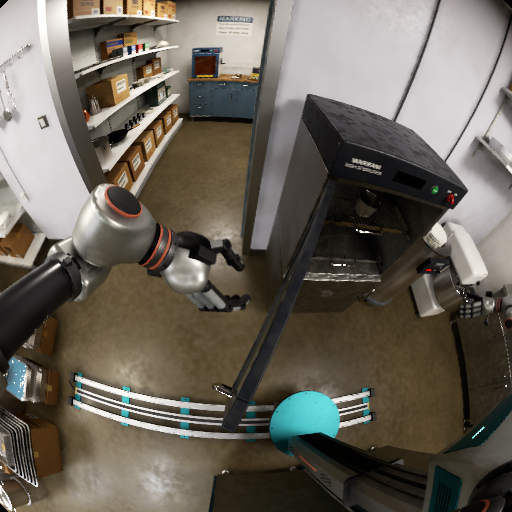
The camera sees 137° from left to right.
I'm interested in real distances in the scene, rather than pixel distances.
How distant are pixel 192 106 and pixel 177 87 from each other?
2.533 ft

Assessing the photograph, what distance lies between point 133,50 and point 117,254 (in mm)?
2631

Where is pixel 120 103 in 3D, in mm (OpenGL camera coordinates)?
(-1231, 1386, -1326)

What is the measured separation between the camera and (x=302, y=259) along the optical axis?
0.38 metres

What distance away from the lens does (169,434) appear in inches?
38.93

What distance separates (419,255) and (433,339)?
121.8 centimetres

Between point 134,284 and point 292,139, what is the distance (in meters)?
1.55

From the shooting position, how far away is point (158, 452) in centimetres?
89.3

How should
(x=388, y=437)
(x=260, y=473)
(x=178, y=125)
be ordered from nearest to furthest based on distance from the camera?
1. (x=260, y=473)
2. (x=388, y=437)
3. (x=178, y=125)

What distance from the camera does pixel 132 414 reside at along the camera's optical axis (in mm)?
1013

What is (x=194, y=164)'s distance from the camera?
2493 millimetres

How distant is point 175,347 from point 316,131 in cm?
149.5

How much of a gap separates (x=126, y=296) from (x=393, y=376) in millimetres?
2292

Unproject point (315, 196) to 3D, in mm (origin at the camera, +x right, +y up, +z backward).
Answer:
(190, 190, -650)

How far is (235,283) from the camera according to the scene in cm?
167.4

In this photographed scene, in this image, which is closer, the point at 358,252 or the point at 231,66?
the point at 358,252

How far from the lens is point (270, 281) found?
1.40m

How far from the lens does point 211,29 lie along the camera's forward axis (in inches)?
83.81

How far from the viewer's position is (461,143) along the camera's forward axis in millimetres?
775

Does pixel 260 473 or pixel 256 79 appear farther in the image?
pixel 256 79

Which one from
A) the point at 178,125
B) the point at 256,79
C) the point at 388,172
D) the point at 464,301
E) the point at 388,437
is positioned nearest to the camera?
the point at 388,172

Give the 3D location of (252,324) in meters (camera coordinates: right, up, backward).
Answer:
(-0.025, -0.498, -1.508)

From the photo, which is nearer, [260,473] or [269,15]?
[269,15]
